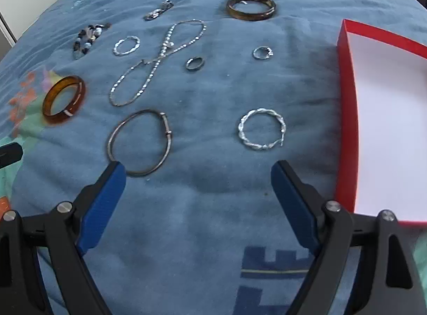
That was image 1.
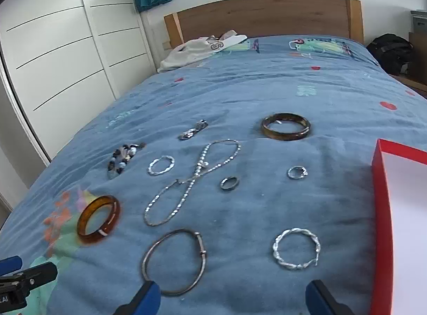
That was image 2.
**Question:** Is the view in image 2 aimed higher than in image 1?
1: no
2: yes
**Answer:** 2

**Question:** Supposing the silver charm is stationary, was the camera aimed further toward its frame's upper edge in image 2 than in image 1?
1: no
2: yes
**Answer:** 2

